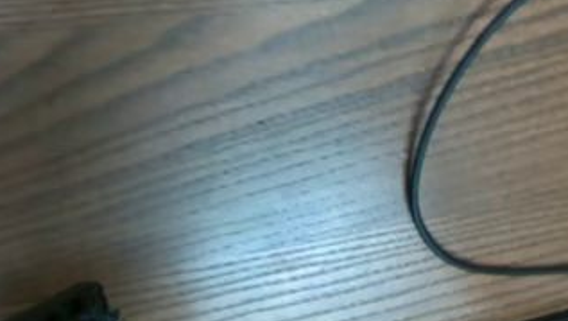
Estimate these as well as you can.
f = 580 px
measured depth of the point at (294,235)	30 cm
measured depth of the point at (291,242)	30 cm
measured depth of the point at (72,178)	28 cm
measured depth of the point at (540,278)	33 cm
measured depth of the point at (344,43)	26 cm
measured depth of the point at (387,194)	30 cm
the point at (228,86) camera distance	27 cm
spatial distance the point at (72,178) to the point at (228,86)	8 cm
